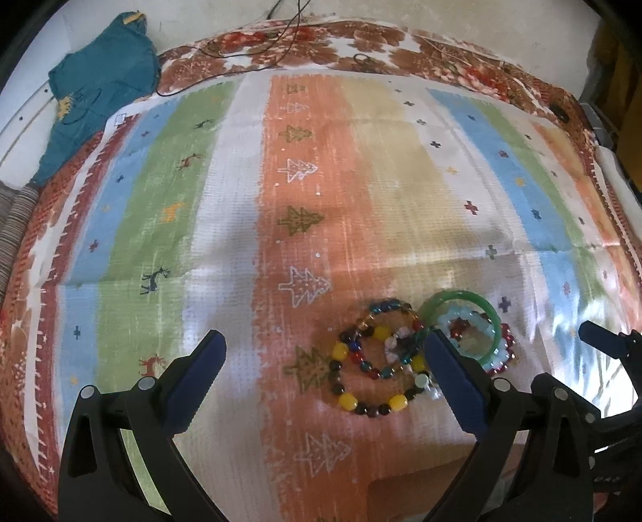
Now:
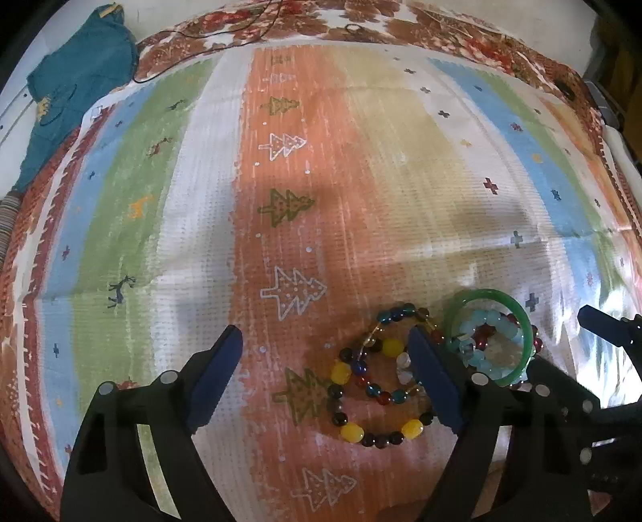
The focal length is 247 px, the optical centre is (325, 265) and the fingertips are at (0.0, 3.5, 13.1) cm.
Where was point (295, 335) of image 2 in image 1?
[305, 319]
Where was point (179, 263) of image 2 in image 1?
[212, 260]
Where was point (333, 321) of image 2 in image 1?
[335, 310]
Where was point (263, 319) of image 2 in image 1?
[280, 306]
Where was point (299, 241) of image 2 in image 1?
[310, 247]
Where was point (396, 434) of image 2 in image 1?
[384, 406]
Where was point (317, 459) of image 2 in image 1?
[318, 424]
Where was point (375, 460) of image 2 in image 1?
[367, 430]
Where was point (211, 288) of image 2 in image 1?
[238, 281]
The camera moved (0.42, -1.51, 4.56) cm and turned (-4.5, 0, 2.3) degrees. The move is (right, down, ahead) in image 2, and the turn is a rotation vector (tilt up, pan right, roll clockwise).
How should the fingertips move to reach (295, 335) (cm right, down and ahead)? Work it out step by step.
Same point in image 1: (305, 319)
Lens distortion: small
With the camera's turn undone = (305, 319) rotated by (4.5, 0, -2.3) degrees = (307, 300)
Disparity in y = 300 − 335 = -35 px
Pixels from centre = 300 − 265 = 35 px
Depth = (focal length × move down − pixels from centre × move ahead) / disparity = (247 × (-1.51) − 35 × 4.56) / (-35) = (-372.97 − 159.6) / (-35) = -532.57 / (-35) = 15.2 cm
Right of the camera ≈ -1.9 cm
Down from the camera ≈ 4.5 cm
From the fingertips = (right, down, depth) − fingertips = (-1.9, 4.5, 15.2) − (0.0, 3.5, 13.1) = (-1.9, 1.0, 2.1) cm
Between the fingers? no
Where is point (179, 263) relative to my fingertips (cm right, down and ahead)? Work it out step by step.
Same point in image 1: (212, 260)
Lens distortion: too large to triangulate
Estimated depth ≈ 16.0 cm
Right of the camera ≈ -10.8 cm
Down from the camera ≈ -0.1 cm
From the fingertips = (right, down, depth) − fingertips = (-10.8, -0.1, 16.0) − (0.0, 3.5, 13.1) = (-10.8, -3.6, 2.9) cm
Between the fingers? no
